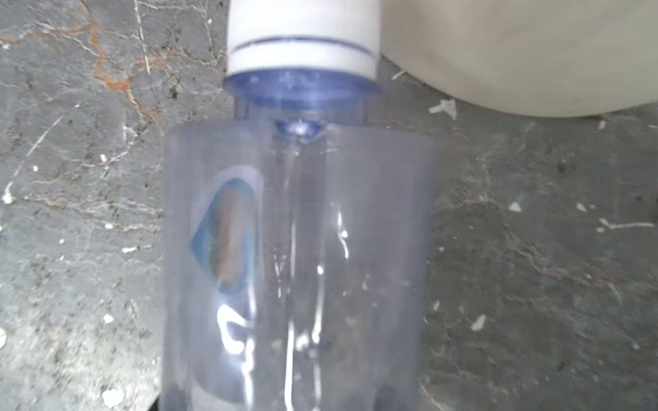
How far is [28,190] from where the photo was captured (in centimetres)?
14.2

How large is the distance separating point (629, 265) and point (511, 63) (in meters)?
0.10

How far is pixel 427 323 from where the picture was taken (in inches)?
6.39

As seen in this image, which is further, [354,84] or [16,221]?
[16,221]

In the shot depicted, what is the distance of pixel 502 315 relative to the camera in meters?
0.17

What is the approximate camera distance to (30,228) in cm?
14.2

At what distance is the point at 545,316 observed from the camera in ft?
0.55

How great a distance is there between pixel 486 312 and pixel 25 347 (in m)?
0.18

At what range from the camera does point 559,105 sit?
0.15m

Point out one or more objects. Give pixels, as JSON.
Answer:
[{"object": "clear white-capped bottle", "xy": [291, 282]}]

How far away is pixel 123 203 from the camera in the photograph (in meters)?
0.15

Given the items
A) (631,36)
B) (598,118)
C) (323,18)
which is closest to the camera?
(323,18)

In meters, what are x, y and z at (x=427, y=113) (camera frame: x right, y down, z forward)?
(0.039, -0.036, 0.164)

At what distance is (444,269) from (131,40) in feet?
0.50

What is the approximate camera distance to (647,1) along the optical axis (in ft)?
0.26

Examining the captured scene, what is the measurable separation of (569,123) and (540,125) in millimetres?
12

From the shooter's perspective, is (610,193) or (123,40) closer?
(123,40)

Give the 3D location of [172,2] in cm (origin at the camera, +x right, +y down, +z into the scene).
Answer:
(-6.5, -7.9, 15.0)
